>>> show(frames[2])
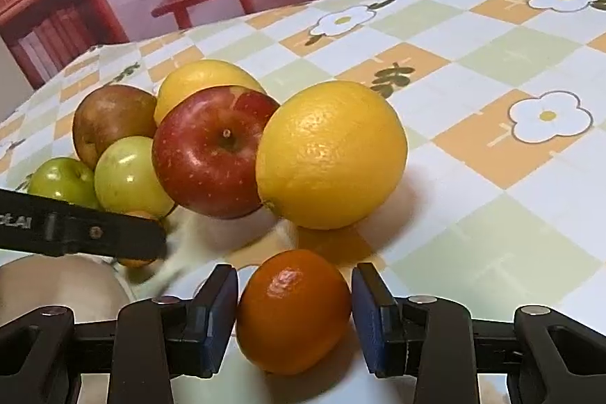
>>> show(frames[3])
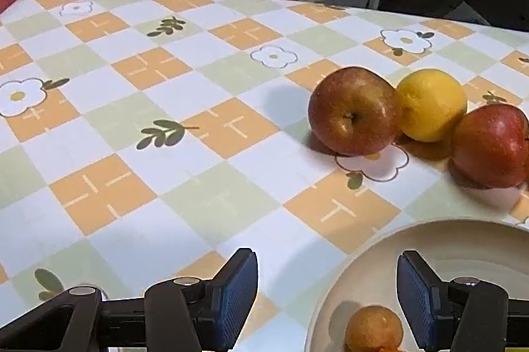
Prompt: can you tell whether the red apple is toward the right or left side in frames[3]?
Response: right

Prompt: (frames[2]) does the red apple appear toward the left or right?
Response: left

